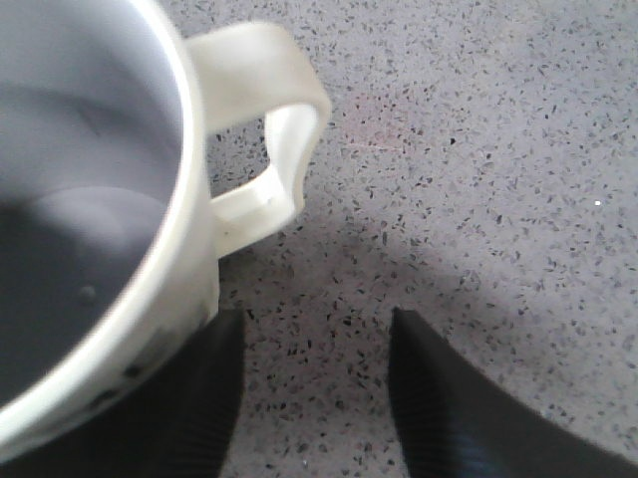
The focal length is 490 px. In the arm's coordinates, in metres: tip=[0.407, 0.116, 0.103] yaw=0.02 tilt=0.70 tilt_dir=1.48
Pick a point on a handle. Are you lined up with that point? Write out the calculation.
Handle: at (253, 72)
Where the gripper would land if lowered vertically: (314, 370)
Offset right in the picture ≈ -0.017 m
Offset up in the picture ≈ 0.055 m
Picture right, in the arm's axes = (cos(yaw), sin(yaw)) = (cos(0.02), sin(0.02)) = (1.000, 0.020)
Picture up, in the arm's axes = (-sin(yaw), cos(yaw)) = (-0.020, 1.000)
Move = offset right * picture right + offset up * picture up = -0.017 * (1.000, 0.020) + 0.055 * (-0.020, 1.000) = (-0.018, 0.055) m
Goal = tip + move = (0.407, 0.116) + (-0.018, 0.055) = (0.389, 0.171) m
Distance to move = sqrt((-0.018)^2 + 0.055^2) = 0.058 m
Lined up (within 0.02 m)? 0.058 >= 0.02, so no
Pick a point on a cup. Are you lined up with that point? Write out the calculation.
Cup: at (116, 234)
Where the gripper would land if lowered vertically: (314, 370)
Offset right in the picture ≈ -0.064 m
Offset up in the picture ≈ 0.044 m
Picture right, in the arm's axes = (cos(yaw), sin(yaw)) = (cos(0.02), sin(0.02)) = (1.000, 0.020)
Picture up, in the arm's axes = (-sin(yaw), cos(yaw)) = (-0.020, 1.000)
Move = offset right * picture right + offset up * picture up = -0.064 * (1.000, 0.020) + 0.044 * (-0.020, 1.000) = (-0.065, 0.043) m
Goal = tip + move = (0.407, 0.116) + (-0.065, 0.043) = (0.342, 0.159) m
Distance to move = sqrt((-0.065)^2 + 0.043^2) = 0.078 m
Lined up (within 0.02 m)? 0.078 >= 0.02, so no
